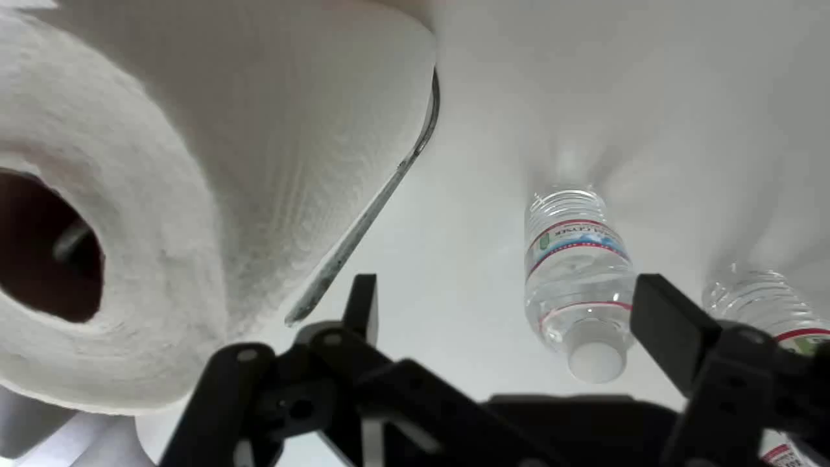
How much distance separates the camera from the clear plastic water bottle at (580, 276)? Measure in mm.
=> ~248 mm
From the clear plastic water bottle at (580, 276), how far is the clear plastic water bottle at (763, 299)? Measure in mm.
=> ~197 mm
